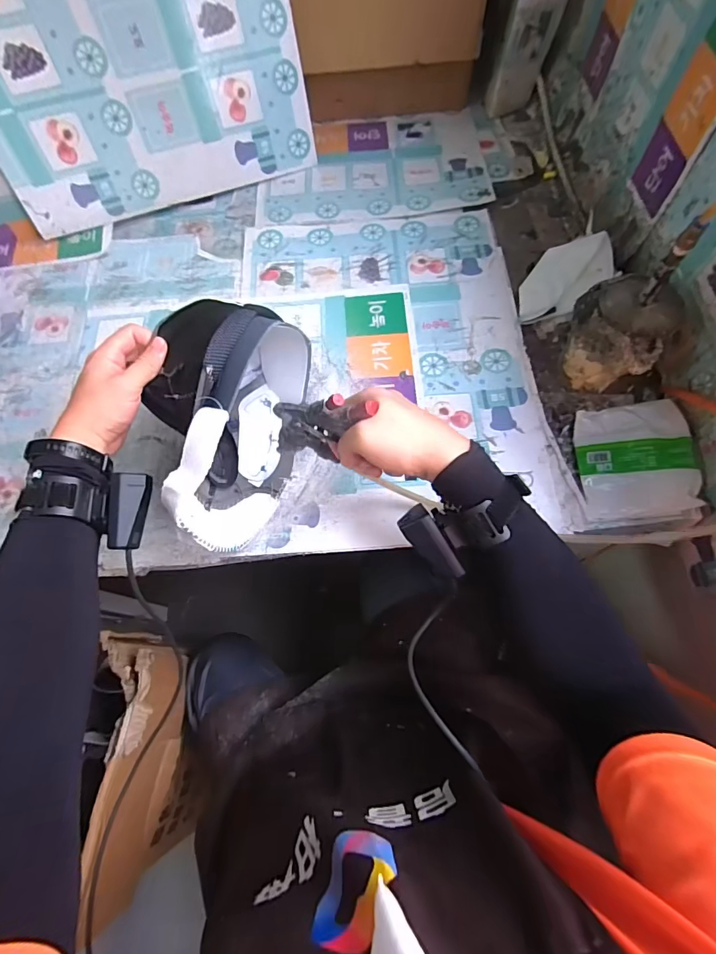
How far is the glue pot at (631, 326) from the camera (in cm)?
50.1
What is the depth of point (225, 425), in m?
0.389
